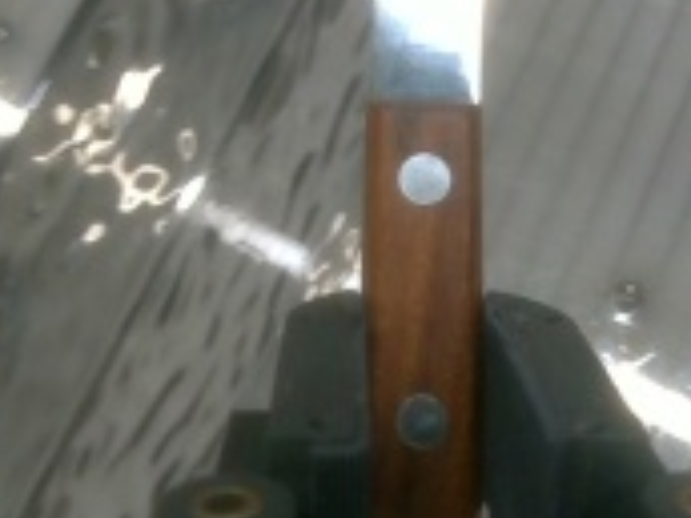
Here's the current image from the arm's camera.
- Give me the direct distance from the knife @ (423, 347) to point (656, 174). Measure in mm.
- approximately 150 mm
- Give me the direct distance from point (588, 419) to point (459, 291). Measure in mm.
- approximately 21 mm
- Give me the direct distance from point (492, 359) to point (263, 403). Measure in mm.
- approximately 131 mm
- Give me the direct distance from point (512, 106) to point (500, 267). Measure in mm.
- approximately 43 mm
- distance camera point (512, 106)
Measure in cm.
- approximately 22.6 cm
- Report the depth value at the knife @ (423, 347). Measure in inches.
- approximately 3.4 in
